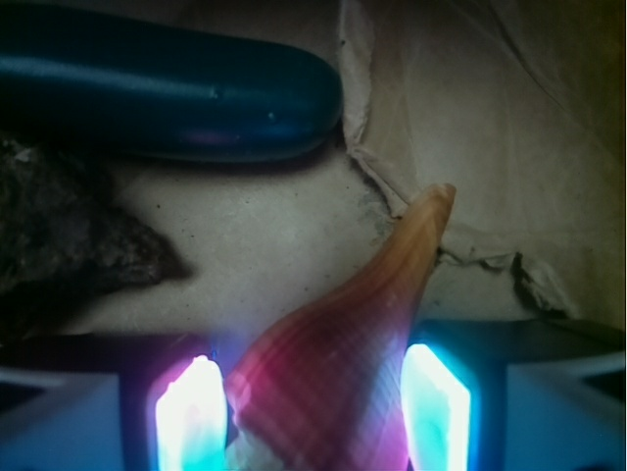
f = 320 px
i need the depth for the spot at pixel (315,177)
In centimeters, please. Leave out the unit. 8.0
How far back from the lens is the spot at pixel (360,95)? In centimeters, please. Leave out the unit. 7.6
Has the spot at pixel (403,113) got more than 10 centimetres of space between it and the camera? (yes/no) no
Distance from the spot at pixel (395,97) to the spot at pixel (403,113)? In centimeters, please. Leave out the unit. 0.4
I'd like the distance from the camera to the spot at pixel (395,97). In centimeters, please. Leave out the unit. 8.1
I want to know how far the spot at pixel (108,312) is from the camera. In centimeters, please. Leave out the unit. 7.1
Estimate the camera's range to the spot at pixel (407,219). In centimeters, please. Leave out the unit. 7.8
Report the depth value at the spot at pixel (334,278). In centimeters, please. Leave out the unit. 7.8
